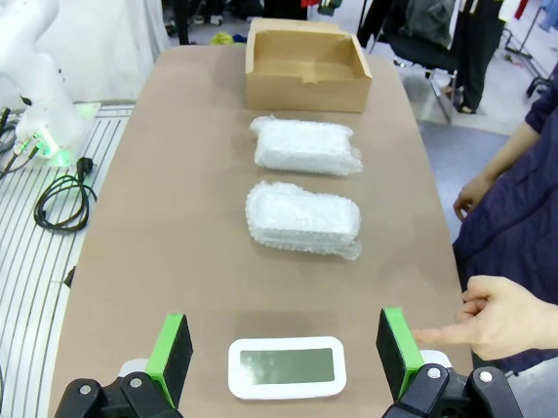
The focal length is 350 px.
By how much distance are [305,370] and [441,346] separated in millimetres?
209

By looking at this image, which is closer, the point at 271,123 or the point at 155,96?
the point at 271,123

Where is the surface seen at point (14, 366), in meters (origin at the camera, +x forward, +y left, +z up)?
(0.493, 0.508, -0.297)

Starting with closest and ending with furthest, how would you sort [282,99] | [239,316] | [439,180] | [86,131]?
[239,316] < [282,99] < [86,131] < [439,180]

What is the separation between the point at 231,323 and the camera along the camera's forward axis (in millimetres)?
454

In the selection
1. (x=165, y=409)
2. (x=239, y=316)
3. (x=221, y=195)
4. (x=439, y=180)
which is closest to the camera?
(x=165, y=409)

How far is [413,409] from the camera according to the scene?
0.078 metres

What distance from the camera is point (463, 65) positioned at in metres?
2.071

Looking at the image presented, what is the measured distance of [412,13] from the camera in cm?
194.7

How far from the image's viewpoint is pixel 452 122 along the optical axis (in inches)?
85.75

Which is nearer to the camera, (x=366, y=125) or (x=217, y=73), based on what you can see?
(x=366, y=125)

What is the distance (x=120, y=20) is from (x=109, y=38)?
129 mm

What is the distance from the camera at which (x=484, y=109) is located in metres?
2.322

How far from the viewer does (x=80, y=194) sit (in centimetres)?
71.9

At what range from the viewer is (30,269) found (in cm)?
61.0

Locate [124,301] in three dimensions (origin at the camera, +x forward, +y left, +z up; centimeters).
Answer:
(46.0, 22.0, -13.0)

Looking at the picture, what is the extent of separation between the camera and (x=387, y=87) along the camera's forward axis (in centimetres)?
77.6

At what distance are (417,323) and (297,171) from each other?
1.046 feet

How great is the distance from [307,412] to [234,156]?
0.433 meters

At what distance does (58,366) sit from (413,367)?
19.32 inches

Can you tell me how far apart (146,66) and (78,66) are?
418 mm

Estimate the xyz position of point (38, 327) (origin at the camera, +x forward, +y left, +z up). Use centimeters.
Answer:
(54.4, 46.2, -22.5)
